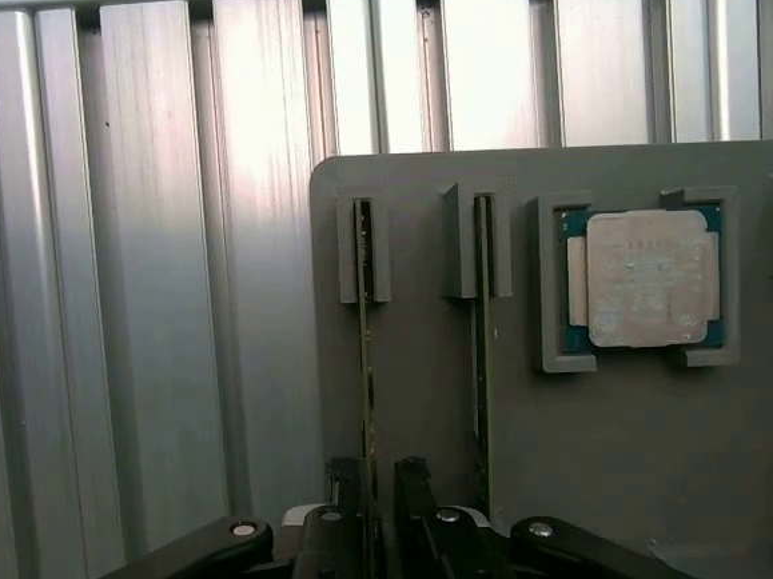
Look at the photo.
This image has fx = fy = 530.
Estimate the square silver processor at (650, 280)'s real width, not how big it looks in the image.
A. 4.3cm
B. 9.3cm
A.
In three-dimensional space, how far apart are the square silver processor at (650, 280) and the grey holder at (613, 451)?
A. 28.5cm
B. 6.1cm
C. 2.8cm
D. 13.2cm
B.
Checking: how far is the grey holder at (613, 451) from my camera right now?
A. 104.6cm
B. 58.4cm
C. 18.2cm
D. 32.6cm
C.
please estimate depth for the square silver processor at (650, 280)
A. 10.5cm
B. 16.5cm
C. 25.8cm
B.
